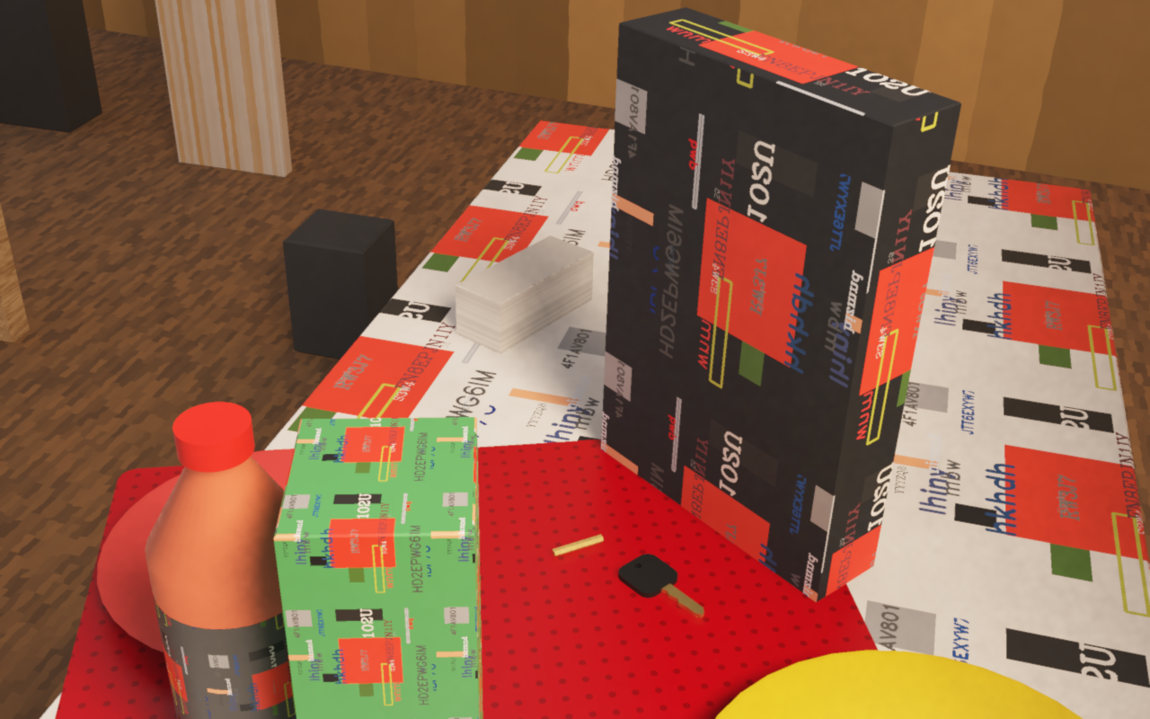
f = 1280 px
the bottle near (221, 574) depth estimate	50.9 cm
the key near (656, 581) observed depth	71.6 cm
point (452, 524) depth	45.6 cm
the block near (524, 293) distance from viewpoint	92.3 cm
camera proximity point (614, 416) vs point (1117, 184)	point (614, 416)
further back: point (972, 44) or point (766, 57)	point (972, 44)
point (579, 275) camera depth	97.2 cm
point (894, 354) camera range	64.8 cm
